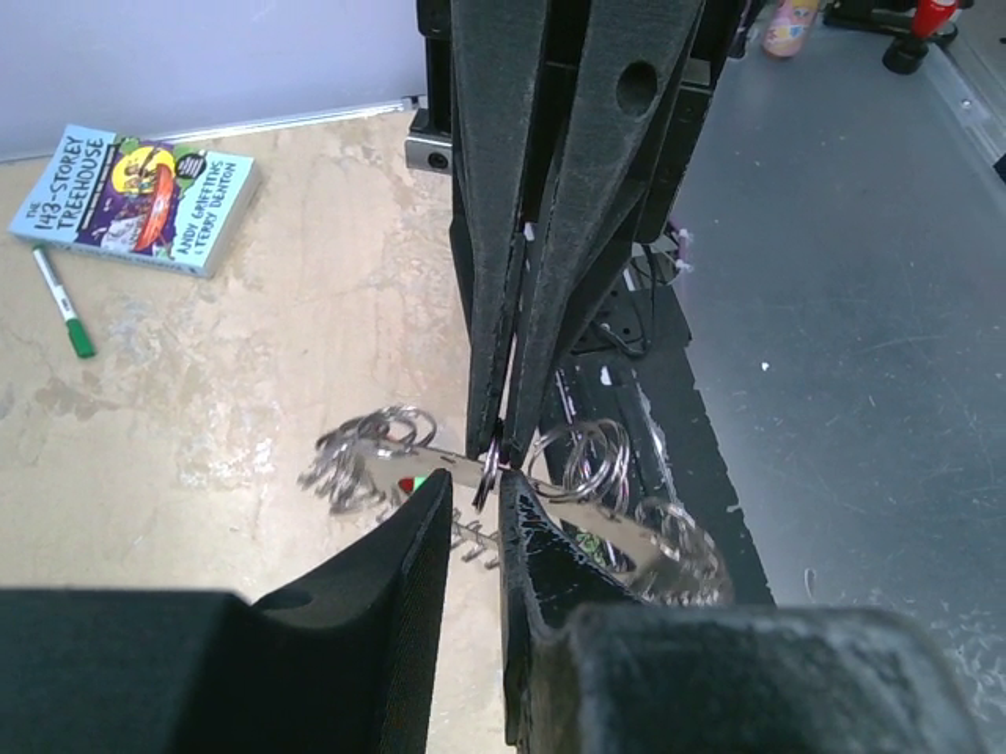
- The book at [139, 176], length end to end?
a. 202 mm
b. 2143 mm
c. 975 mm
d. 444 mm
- a.
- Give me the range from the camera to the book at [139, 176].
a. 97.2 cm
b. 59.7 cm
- b.
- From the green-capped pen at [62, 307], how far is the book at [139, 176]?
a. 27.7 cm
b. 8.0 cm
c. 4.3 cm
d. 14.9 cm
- d.
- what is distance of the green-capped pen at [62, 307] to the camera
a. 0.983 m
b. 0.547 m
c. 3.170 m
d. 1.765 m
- b.
